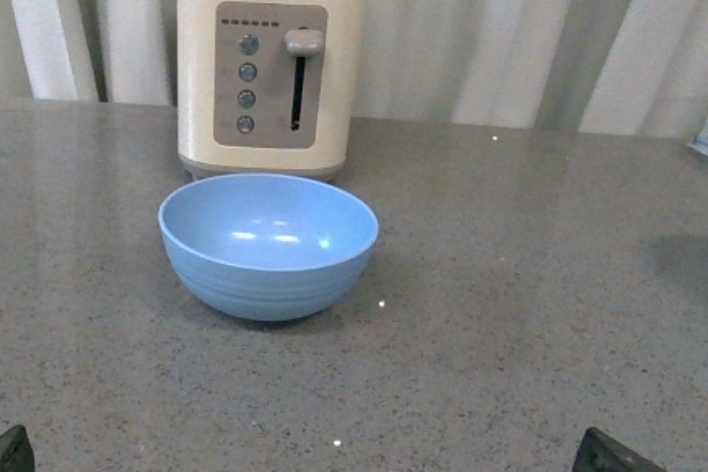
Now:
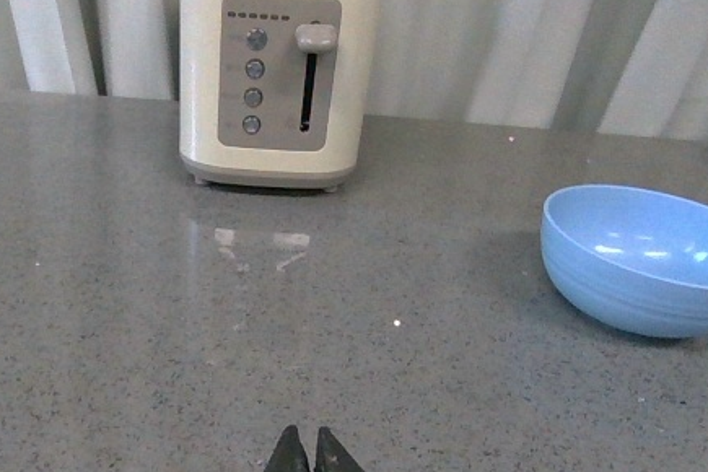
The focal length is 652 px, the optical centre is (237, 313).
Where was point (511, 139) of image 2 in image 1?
[495, 138]
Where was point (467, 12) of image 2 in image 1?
[451, 18]
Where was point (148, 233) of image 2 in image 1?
[150, 227]
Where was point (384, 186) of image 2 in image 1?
[373, 182]
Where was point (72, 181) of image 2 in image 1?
[76, 181]
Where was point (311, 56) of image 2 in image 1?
[300, 59]
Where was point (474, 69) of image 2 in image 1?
[459, 72]
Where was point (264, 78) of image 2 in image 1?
[256, 81]
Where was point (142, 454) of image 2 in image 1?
[146, 418]
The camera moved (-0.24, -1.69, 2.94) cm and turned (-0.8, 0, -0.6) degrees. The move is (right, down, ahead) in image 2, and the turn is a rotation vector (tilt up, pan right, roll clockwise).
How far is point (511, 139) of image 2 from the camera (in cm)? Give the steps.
In image 1: (495, 138)
Lens distortion: small
With the camera's turn undone = (495, 138) rotated by (0.8, 0, 0.6) degrees = (498, 131)
Disparity in x = 498 - 511 = -13 px
Pixels from centre = 498 - 237 = 261 px
Depth = (focal length * move right - pixels from centre * move ahead) / disparity = (652 * (-0.24) - 261 * 2.94) / (-13) = (-156.48 - 767.34) / (-13) = -923.82 / (-13) = 71.1 cm
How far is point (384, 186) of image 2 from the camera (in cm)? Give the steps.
In image 1: (373, 182)
Lens distortion: small
With the camera's turn undone = (373, 182) rotated by (0.8, 0, 0.6) degrees = (375, 174)
Disparity in y = 174 - 186 = -12 px
Pixels from centre = 174 - 313 = -139 px
Depth = (focal length * move down - pixels from centre * move ahead) / disparity = (652 * (-1.69) - (-139) * 2.94) / (-12) = (-1101.88 - (-408.66)) / (-12) = -693.22 / (-12) = 57.8 cm
